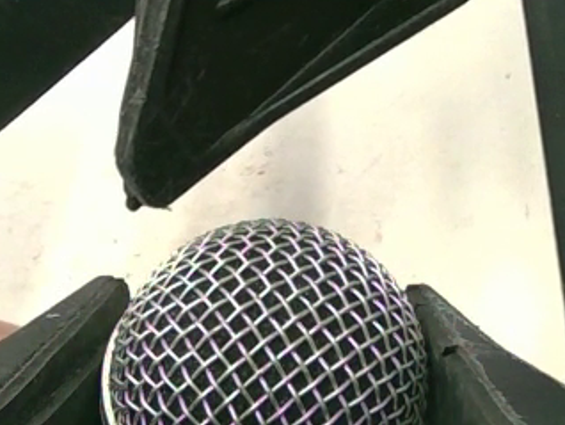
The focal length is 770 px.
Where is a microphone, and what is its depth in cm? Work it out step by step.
Position in the image: (267, 370)
Edges: (105, 424), (421, 424)
Apparent size = 421 - 105 = 316 px
Actual size ≈ 4.3 cm
Depth = focal length × actual size / apparent size = 770 × 4.3 / 316 = 10.5 cm
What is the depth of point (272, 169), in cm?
62.0
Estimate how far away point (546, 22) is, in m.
0.632
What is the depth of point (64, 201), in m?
0.677
